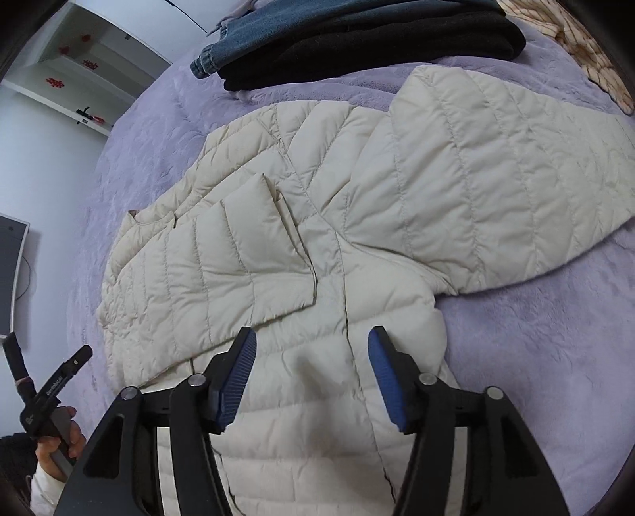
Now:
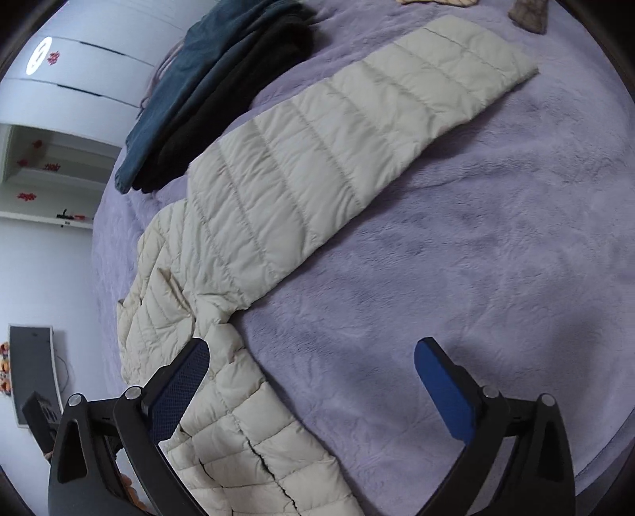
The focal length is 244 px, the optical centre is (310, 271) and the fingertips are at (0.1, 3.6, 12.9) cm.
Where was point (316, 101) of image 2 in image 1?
[560, 115]
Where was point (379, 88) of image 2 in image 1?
[604, 147]
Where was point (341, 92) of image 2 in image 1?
[575, 124]
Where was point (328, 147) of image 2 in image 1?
[582, 168]
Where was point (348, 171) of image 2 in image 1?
[598, 201]
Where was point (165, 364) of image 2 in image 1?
[217, 338]
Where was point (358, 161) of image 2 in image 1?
[602, 198]
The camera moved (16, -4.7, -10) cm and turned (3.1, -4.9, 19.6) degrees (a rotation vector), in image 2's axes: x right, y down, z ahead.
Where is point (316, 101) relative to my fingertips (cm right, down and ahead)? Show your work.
Same point in image 1: (560, 115)
Lens distortion: too large to triangulate
Estimated depth ≈ 17.8 cm
Right of the camera ≈ 0.6 cm
Down from the camera ≈ -15.2 cm
Offset = (right, down, depth) - fingertips = (0.6, -15.2, 17.8) - (0.1, 3.6, 12.9) = (0.5, -18.8, 4.9) cm
Would the fingertips close on that exact spot? no
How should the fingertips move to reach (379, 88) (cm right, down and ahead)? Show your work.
Same point in image 1: (604, 147)
Lens distortion: too large to triangulate
Estimated depth ≈ 14.6 cm
Right of the camera ≈ 5.5 cm
Down from the camera ≈ -14.4 cm
Offset = (right, down, depth) - fingertips = (5.5, -14.4, 14.6) - (0.1, 3.6, 12.9) = (5.4, -18.0, 1.7) cm
Would the fingertips close on that exact spot? no
